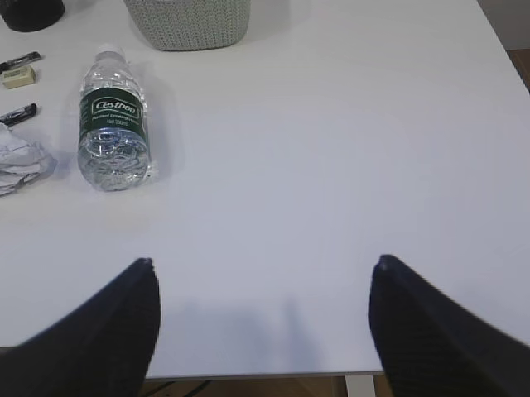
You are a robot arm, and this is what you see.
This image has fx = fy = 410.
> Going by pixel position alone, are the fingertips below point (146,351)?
No
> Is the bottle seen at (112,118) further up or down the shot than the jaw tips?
Up
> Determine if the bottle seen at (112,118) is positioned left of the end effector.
Yes
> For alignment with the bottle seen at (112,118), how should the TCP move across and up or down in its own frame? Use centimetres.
13.1 centimeters left and 2.6 centimeters down
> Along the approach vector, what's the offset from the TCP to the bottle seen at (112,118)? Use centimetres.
26.3 centimeters
